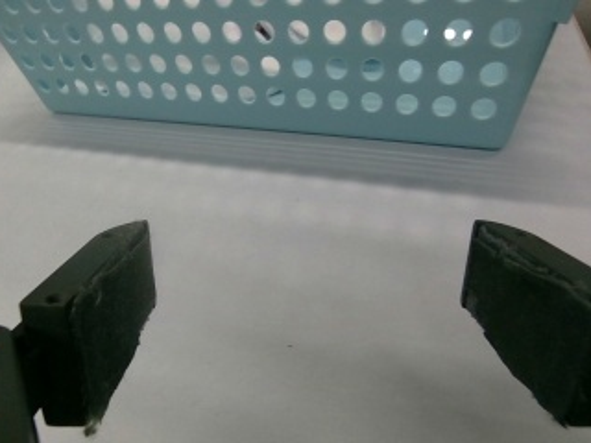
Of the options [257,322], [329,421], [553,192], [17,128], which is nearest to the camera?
[329,421]

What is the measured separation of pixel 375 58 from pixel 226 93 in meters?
0.075

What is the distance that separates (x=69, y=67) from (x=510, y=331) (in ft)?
0.785

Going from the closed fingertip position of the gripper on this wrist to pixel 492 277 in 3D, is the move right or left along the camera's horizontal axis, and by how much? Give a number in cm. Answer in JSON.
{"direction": "right", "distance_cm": 3.8}

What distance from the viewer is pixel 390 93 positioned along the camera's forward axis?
17.1 centimetres

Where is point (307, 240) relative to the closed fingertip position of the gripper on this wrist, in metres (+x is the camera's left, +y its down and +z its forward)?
(-0.001, 0.001, 0.045)

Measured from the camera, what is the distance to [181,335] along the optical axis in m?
0.136

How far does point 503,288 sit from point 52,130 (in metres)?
0.256

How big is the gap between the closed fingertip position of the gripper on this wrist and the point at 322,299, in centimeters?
3.4

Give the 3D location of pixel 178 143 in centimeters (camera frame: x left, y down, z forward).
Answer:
(6.3, -4.2, 21.2)

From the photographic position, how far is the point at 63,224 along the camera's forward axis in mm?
180

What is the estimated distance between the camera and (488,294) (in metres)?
0.087

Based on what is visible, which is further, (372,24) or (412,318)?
(372,24)

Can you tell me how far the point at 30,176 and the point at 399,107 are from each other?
0.193 metres

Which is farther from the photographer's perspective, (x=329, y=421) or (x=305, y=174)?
(x=305, y=174)

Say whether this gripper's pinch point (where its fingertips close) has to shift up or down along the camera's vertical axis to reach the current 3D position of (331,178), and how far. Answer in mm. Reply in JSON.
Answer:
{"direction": "up", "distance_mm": 26}

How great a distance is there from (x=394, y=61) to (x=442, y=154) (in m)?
0.048

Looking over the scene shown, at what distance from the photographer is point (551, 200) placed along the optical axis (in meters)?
0.159

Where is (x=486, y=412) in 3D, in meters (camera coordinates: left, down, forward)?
(-0.052, 0.052, 0.111)

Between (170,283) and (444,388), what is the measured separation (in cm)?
9.9

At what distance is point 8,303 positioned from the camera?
0.500 ft

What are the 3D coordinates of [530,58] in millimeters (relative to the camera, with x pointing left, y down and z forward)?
(-83, -58, 145)

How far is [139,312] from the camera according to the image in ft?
0.277

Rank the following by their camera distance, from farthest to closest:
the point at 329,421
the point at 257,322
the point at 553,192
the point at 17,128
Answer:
the point at 17,128
the point at 553,192
the point at 257,322
the point at 329,421

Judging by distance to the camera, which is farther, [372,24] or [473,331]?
[372,24]

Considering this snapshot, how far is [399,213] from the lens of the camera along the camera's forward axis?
0.162 metres

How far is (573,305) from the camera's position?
0.066m
